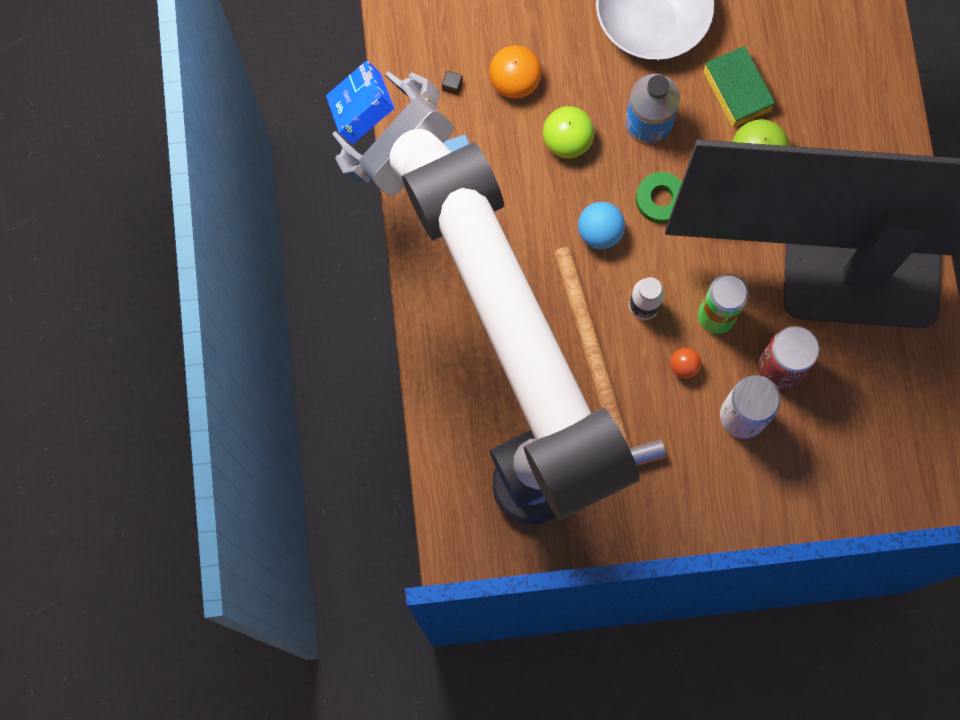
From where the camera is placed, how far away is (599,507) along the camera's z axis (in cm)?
233.2

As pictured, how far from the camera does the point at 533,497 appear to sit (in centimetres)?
212.8

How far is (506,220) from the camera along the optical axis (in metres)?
2.42

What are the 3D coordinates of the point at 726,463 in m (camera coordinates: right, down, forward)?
(0.343, 0.144, 2.344)

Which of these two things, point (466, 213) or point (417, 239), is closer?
point (466, 213)

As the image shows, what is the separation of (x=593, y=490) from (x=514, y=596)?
376 millimetres

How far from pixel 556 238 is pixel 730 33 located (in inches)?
16.05

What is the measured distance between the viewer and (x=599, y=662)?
288.5cm

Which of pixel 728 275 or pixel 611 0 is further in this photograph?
pixel 611 0

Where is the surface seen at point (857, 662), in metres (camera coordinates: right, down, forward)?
(0.646, 0.518, 2.883)

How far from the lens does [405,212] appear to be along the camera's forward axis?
2.43 metres

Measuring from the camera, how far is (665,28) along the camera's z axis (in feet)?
8.14

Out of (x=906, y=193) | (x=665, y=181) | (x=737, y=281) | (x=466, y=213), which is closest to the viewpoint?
(x=466, y=213)

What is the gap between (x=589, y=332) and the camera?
92.90 inches

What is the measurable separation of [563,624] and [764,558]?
756 mm

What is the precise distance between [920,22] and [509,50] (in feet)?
3.54

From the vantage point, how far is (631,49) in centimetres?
245.3
